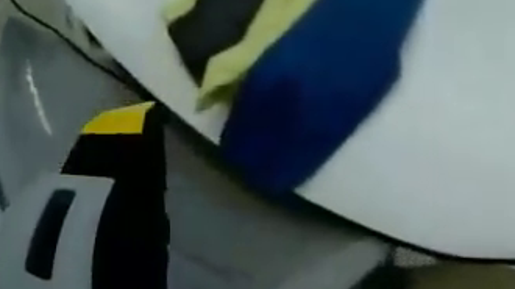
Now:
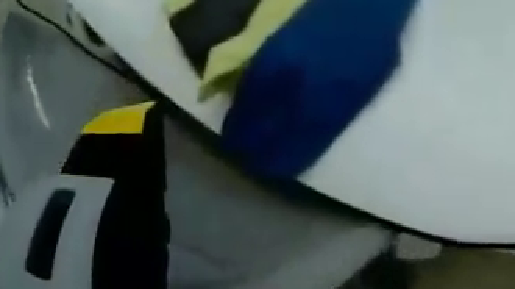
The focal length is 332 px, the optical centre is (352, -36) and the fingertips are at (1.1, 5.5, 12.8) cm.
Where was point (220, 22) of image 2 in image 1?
[219, 29]
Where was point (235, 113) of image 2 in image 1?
[233, 125]
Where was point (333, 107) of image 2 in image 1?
[332, 119]
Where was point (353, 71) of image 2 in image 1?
[353, 82]
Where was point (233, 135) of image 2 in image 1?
[231, 147]
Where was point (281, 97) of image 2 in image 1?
[279, 109]
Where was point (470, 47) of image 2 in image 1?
[472, 58]
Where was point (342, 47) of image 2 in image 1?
[342, 59]
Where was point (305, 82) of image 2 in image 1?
[302, 94]
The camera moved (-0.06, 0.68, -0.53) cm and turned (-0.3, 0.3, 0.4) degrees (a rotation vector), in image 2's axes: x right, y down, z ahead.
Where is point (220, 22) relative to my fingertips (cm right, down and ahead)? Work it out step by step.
Match in image 1: (219, 29)
Lens distortion: too large to triangulate
Depth by eye ≈ 33.6 cm
Right of the camera ≈ -14.2 cm
Down from the camera ≈ 6.3 cm
Offset = (right, down, depth) − fingertips = (-14.2, 6.3, 33.6) − (1.1, 5.5, 12.8) = (-15.3, 0.8, 20.8) cm
Between the fingers? no
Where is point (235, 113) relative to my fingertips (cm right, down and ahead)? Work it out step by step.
Match in image 1: (233, 125)
Lens distortion: too large to triangulate
Depth by eye ≈ 23.8 cm
Right of the camera ≈ -9.4 cm
Down from the camera ≈ 12.1 cm
Offset = (right, down, depth) − fingertips = (-9.4, 12.1, 23.8) − (1.1, 5.5, 12.8) = (-10.5, 6.6, 11.0) cm
Between the fingers? no
